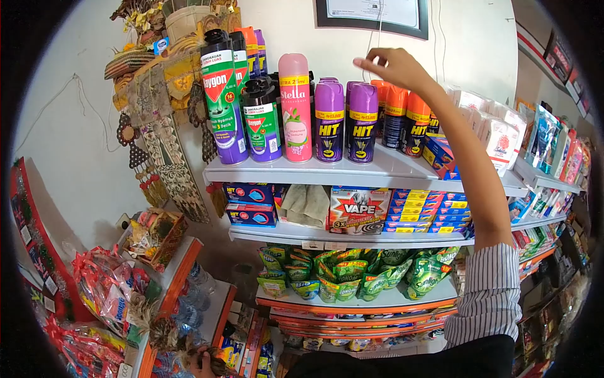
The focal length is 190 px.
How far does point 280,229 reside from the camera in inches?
19.85

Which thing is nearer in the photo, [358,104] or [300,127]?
[358,104]

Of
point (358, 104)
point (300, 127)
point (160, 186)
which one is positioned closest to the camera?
point (358, 104)

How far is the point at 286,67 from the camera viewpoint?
277mm

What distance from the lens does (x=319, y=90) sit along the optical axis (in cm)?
30.1

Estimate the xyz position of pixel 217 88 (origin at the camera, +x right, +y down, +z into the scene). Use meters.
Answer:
(-0.167, -0.197, 0.293)

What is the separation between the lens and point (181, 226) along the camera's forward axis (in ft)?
1.655

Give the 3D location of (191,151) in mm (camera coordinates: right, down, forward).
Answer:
(-566, -209, 806)

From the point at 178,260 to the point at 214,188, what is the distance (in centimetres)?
28.2

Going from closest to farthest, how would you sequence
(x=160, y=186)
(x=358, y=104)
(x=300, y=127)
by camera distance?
(x=358, y=104) → (x=300, y=127) → (x=160, y=186)

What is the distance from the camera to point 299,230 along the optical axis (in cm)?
49.7

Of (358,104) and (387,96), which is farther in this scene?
(387,96)

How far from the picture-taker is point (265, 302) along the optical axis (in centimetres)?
70.9

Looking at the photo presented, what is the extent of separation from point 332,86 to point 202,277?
81.7cm

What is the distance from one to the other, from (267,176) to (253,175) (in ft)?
0.094

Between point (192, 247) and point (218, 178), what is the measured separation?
1.008 ft

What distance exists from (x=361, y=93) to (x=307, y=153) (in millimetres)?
158

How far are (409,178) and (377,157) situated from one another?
91mm

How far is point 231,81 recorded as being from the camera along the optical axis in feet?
0.969

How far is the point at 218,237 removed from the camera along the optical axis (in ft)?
3.972

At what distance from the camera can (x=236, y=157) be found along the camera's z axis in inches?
15.19

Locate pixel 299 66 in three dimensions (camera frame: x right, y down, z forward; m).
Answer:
(-0.012, -0.218, 0.277)

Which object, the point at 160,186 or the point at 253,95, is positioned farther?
the point at 160,186
